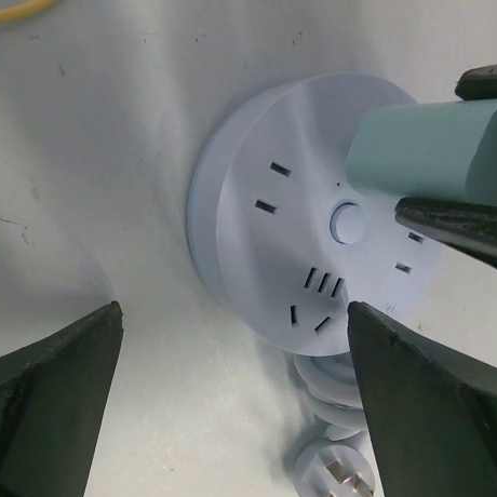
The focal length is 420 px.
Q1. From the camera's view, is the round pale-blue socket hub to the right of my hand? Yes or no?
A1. yes

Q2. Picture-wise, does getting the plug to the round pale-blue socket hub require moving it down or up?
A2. up

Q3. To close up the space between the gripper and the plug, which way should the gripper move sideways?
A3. right

